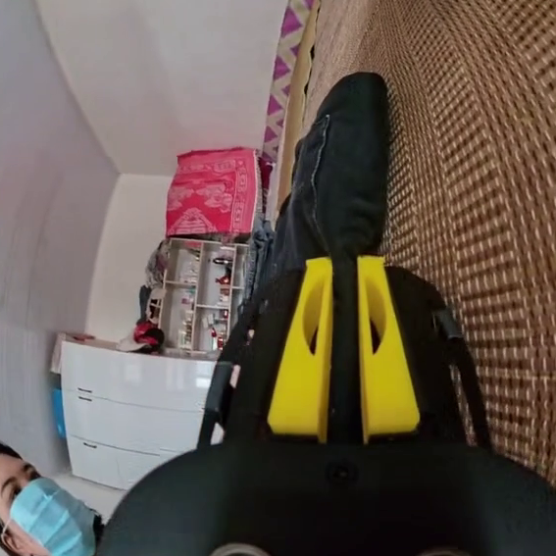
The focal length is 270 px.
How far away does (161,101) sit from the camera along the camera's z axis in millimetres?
2475

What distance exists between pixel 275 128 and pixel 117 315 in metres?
2.992

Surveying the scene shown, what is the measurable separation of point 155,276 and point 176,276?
0.888 feet

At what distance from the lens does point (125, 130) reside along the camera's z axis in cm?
289.6

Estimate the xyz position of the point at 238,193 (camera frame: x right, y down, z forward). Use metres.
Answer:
(-0.480, -0.959, 3.177)

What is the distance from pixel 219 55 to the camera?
194.9cm

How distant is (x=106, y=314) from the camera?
3.425 metres

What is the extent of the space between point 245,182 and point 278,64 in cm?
141.8

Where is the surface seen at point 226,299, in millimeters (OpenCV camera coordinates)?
(-635, 261, 3414)

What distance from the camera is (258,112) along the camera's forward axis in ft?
8.500

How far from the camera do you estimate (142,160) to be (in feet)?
11.359

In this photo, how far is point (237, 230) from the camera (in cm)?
315.4

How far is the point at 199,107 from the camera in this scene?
2.564 metres

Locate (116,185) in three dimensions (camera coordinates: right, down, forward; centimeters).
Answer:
(-247.1, -127.7, 374.9)

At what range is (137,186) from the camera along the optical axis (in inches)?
147.98

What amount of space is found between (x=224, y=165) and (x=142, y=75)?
1.402m

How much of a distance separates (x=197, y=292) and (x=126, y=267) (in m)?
1.131

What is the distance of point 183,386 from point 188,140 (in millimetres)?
2685
